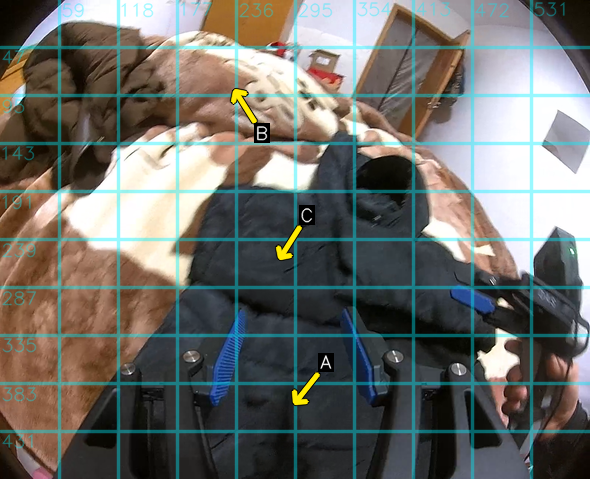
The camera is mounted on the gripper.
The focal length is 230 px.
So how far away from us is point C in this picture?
0.252m
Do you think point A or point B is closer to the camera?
point A
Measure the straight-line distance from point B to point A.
0.597m
